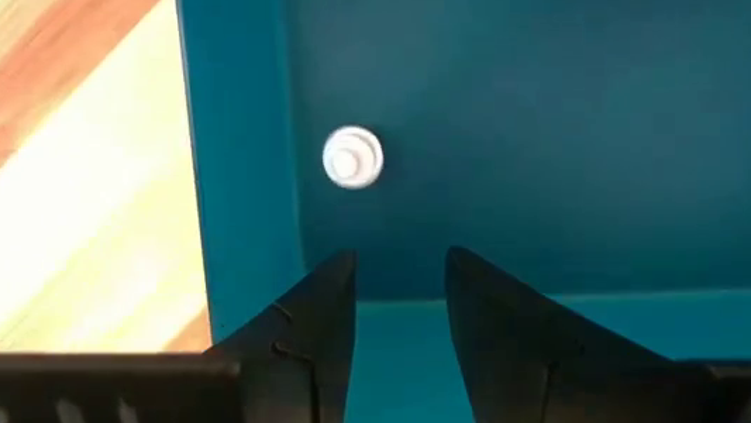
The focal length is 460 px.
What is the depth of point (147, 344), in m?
0.188
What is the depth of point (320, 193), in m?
0.171
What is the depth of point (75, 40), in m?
0.170
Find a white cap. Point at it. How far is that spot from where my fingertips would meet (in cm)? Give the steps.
Where the fingertips would meet: at (405, 270), depth ~ 11.0 cm
White cap: at (351, 152), depth ~ 12.9 cm
Ahead = object depth - fingertip depth = 12.9 - 11.0 = 1.9 cm
Right of the fingertips ~ -1.3 cm
Down from the fingertips ~ -3.0 cm
Total distance = sqrt(ahead**2 + right**2 + down**2) = sqrt(1.9**2 + (-1.3)**2 + (-3.0)**2) = 3.8 cm
